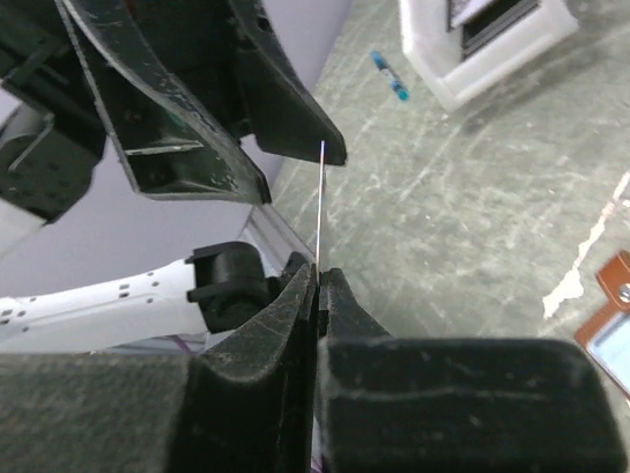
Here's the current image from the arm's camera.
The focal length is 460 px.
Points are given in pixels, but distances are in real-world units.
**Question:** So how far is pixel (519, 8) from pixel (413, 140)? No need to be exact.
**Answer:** 15 cm

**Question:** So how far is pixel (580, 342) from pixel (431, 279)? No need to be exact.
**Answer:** 15 cm

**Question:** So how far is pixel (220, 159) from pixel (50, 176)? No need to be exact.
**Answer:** 17 cm

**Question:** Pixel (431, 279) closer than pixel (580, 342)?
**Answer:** No

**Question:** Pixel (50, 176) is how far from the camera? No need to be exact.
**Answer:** 30 cm

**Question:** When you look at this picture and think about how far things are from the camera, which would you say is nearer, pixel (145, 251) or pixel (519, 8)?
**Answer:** Pixel (519, 8)

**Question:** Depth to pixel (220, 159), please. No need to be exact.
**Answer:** 19 cm

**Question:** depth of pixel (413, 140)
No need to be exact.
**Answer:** 47 cm

